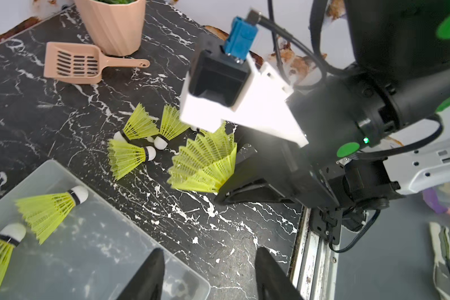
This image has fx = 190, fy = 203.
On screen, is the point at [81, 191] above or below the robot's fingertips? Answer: above
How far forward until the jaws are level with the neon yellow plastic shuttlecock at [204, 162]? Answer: 9.4 cm
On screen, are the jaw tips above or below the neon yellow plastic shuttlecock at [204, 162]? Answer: below
